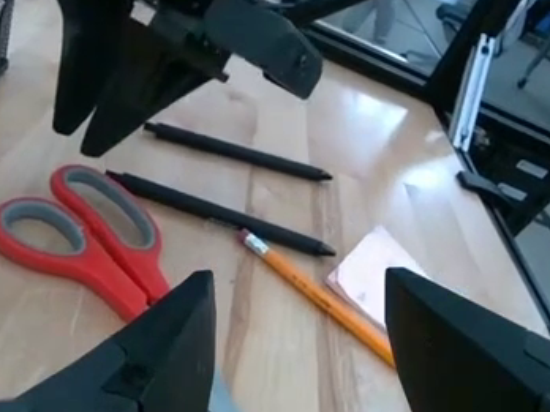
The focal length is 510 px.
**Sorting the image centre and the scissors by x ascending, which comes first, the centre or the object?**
The object.

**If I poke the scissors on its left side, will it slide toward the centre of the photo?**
Yes.

